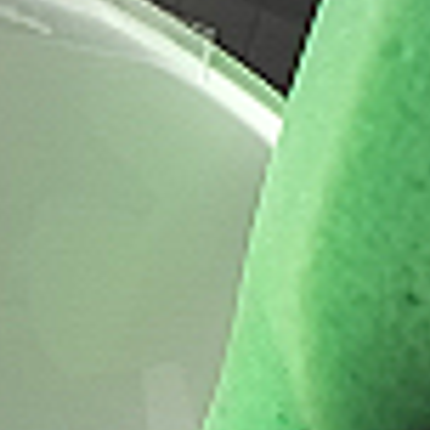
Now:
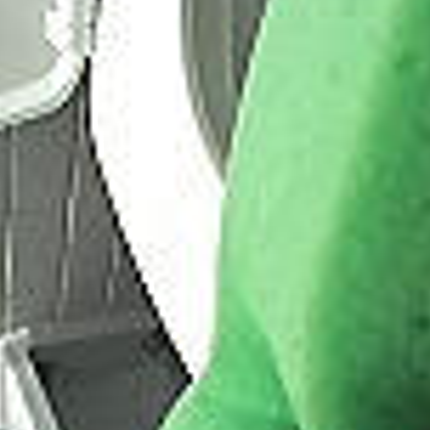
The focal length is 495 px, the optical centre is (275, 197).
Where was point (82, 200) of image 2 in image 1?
out of view
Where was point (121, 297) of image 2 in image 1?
out of view
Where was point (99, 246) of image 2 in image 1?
out of view
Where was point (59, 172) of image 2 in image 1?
out of view
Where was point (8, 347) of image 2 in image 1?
out of view
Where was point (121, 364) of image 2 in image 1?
out of view
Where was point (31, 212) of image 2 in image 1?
out of view
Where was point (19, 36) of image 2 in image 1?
out of view
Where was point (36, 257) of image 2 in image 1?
out of view
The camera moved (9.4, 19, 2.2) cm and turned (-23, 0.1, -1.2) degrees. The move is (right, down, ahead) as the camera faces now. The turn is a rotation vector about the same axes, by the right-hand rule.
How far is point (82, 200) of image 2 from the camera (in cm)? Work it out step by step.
Match in image 1: out of view, so can't triangulate
Depth ≈ 75.4 cm
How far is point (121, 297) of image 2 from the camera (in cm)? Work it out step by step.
Match in image 1: out of view, so can't triangulate
Depth ≈ 91.5 cm
